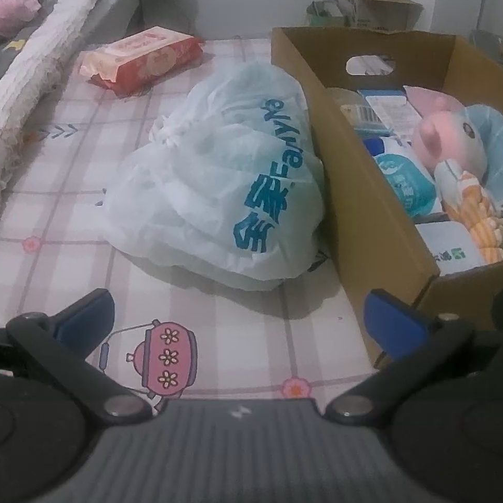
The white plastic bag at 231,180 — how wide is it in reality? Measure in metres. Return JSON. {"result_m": 0.150}
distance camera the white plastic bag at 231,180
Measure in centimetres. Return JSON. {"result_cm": 26.3}
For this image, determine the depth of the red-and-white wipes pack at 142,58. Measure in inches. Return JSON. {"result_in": 22.5}
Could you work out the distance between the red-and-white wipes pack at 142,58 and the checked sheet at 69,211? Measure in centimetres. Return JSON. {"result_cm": 30.0}
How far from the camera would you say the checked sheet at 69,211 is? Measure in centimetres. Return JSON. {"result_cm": 39.0}
